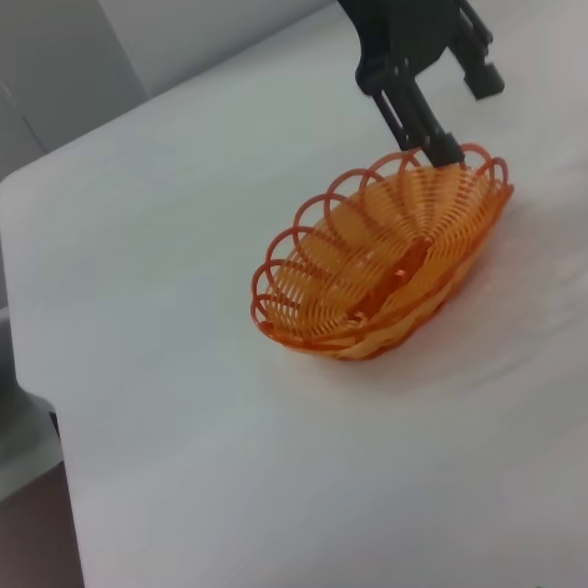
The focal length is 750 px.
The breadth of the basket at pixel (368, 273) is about 15.4cm.
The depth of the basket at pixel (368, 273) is 49.6cm.
